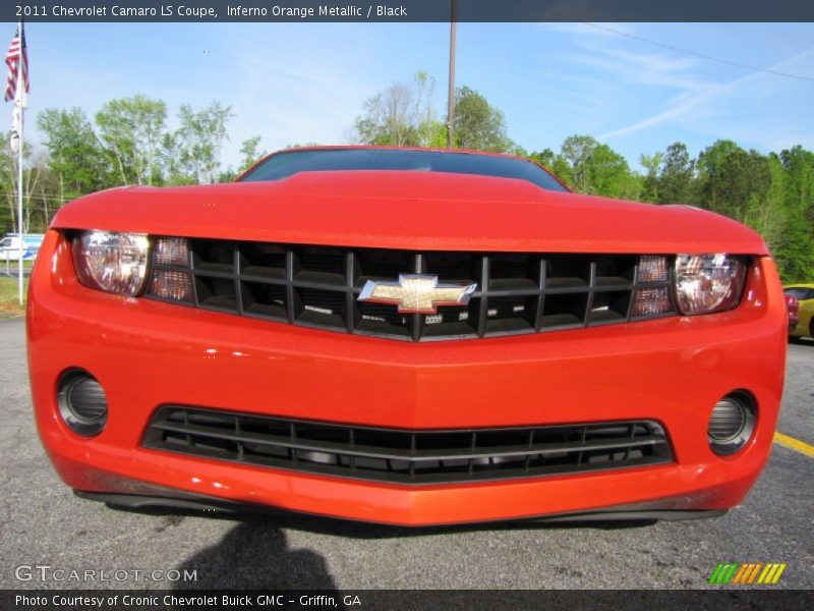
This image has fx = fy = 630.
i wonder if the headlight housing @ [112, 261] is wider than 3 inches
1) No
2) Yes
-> 2) Yes
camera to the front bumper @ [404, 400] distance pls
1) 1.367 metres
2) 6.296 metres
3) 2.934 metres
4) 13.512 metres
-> 1) 1.367 metres
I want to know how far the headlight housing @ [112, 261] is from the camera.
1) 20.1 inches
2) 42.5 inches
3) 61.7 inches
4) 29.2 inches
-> 3) 61.7 inches
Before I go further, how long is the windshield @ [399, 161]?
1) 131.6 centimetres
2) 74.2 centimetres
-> 1) 131.6 centimetres
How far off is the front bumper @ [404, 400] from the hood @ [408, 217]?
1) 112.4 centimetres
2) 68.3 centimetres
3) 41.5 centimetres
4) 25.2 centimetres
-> 3) 41.5 centimetres
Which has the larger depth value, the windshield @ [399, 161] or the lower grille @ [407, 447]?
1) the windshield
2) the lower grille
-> 1) the windshield
